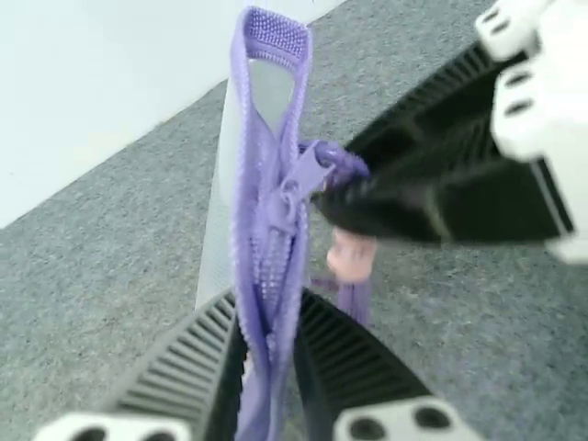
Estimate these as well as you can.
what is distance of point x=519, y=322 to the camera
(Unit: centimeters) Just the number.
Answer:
25.5
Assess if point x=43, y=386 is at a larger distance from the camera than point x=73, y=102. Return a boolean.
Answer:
false
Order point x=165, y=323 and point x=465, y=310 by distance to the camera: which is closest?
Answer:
point x=465, y=310
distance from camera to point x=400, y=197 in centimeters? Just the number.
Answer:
11.1
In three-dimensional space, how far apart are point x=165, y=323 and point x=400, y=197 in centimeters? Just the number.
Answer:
25.1
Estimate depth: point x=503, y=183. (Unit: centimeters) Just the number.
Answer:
9.0
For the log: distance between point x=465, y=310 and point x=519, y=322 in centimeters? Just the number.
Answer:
3.1
